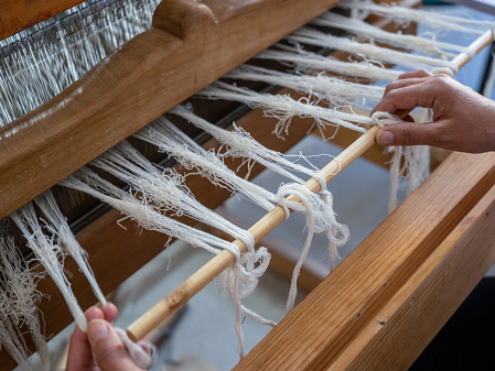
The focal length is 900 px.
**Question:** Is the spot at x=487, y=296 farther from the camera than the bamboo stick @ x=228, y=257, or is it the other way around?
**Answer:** The spot at x=487, y=296, I'd say.

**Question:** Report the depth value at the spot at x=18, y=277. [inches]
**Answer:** Close to 37.4 in.

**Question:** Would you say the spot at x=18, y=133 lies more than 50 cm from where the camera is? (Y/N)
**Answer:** Y

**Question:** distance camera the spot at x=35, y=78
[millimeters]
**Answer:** It's roughly 1029 mm from the lens.

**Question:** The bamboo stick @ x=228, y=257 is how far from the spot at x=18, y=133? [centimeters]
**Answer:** About 26.5 cm apart.

